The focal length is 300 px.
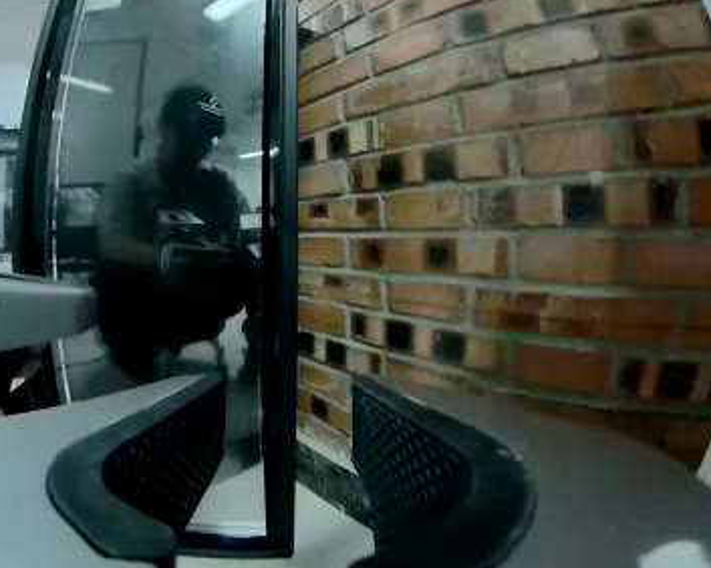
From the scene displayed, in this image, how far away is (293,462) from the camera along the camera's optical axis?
0.386m

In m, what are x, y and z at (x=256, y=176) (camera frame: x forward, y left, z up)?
(0.336, 0.117, 0.130)

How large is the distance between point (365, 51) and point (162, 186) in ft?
1.235

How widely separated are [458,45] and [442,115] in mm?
99

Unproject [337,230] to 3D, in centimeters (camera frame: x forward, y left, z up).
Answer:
(49.5, 2.8, 8.7)

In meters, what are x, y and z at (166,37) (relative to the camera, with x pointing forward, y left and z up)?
(0.267, 0.241, 0.327)

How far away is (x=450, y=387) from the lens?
0.421 m

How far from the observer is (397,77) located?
382 mm

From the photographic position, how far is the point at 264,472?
1.305ft

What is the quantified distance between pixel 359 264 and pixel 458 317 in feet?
0.543

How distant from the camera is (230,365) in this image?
0.360 metres

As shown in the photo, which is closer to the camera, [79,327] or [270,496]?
[79,327]

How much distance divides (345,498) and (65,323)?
23.29 inches

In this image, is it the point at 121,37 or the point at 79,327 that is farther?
the point at 121,37

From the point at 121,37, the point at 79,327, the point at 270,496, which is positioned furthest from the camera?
the point at 270,496

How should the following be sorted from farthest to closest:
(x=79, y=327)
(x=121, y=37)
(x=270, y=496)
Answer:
(x=270, y=496) → (x=121, y=37) → (x=79, y=327)

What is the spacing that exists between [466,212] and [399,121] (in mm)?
158

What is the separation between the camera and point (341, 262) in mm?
501

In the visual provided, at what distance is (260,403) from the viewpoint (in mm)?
379

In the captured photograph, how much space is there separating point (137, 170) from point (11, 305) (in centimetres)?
28.9

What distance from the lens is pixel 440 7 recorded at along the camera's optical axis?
31.9cm

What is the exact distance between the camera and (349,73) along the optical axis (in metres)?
0.424

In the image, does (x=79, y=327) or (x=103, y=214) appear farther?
(x=103, y=214)
